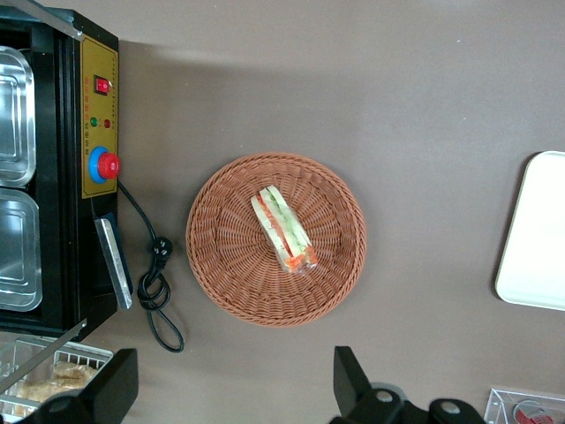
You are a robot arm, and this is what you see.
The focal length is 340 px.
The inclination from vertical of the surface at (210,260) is 38 degrees.
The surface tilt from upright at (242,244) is 87 degrees.
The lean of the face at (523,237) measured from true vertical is 84 degrees.
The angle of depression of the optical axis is 79 degrees.
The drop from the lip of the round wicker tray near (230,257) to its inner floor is 1.8 inches.
